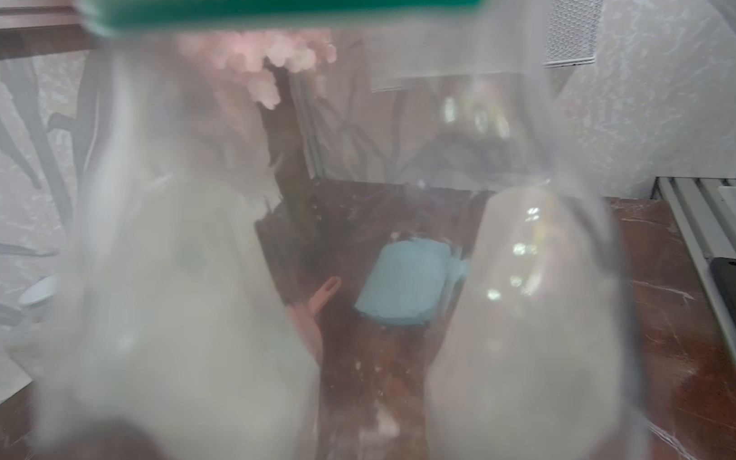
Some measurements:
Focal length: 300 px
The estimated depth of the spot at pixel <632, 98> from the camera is 18.7 inches.
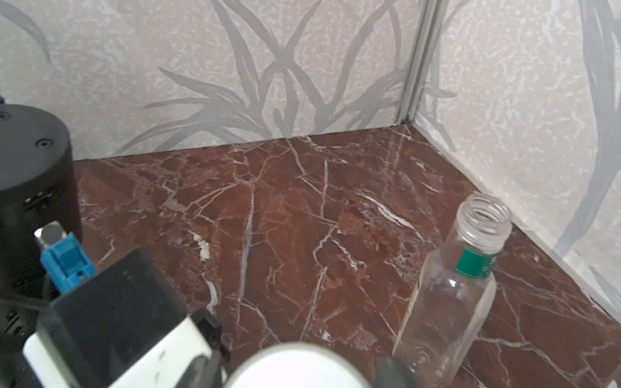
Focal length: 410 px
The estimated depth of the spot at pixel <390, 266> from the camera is 22.1 inches.
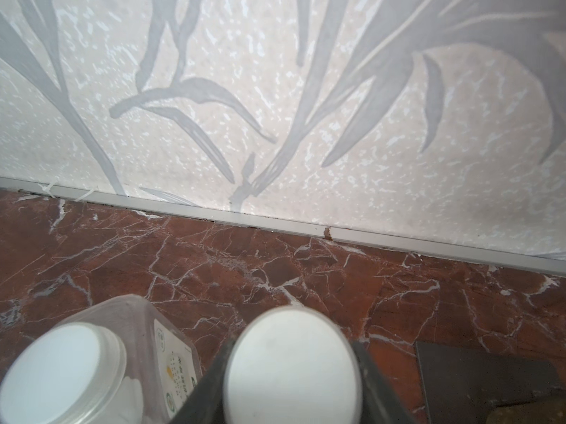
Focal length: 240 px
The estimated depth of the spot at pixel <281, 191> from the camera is 14.0 inches.
